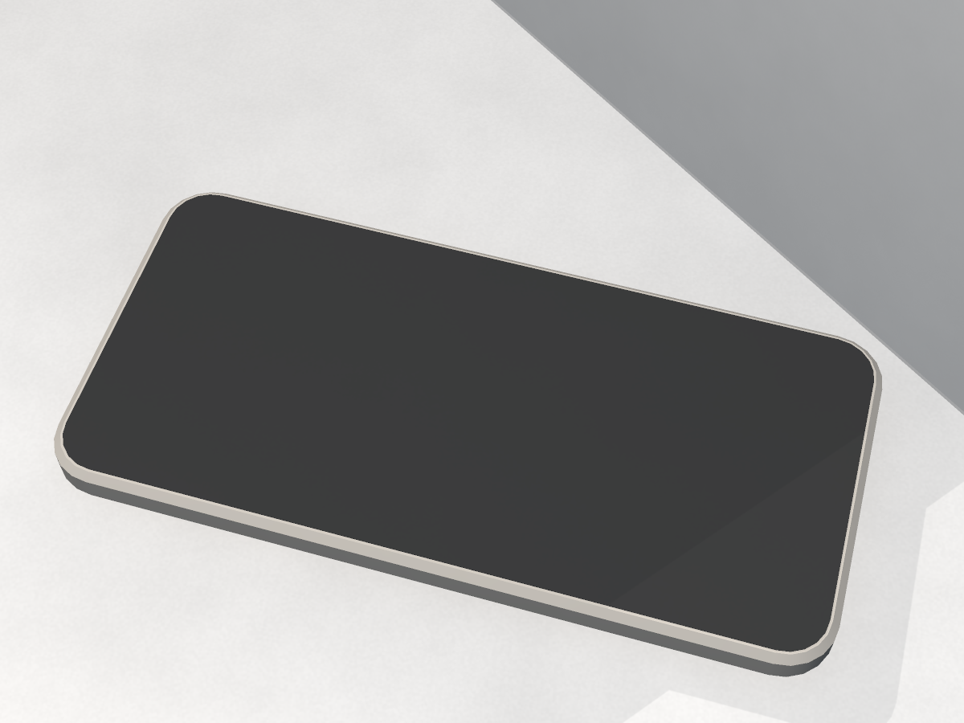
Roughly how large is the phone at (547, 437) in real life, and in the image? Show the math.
Physical size: about 15.1 cm
Edges: (110, 321), (858, 520)
Apparent size = sqrt((858 - 110)^2 + (520 - 321)^2) = 774 px
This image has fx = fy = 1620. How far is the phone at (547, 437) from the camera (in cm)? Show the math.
Distance = focal length * physical size / apparent size = 1620 * 15.1 / 774 = 31.6 cm
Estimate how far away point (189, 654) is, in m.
0.295
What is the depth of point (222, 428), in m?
0.312
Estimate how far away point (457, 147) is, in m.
0.363
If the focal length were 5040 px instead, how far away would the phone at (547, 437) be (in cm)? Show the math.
Distance = focal length * physical size / apparent size = 5040 * 15.1 / 774 = 98.3 cm
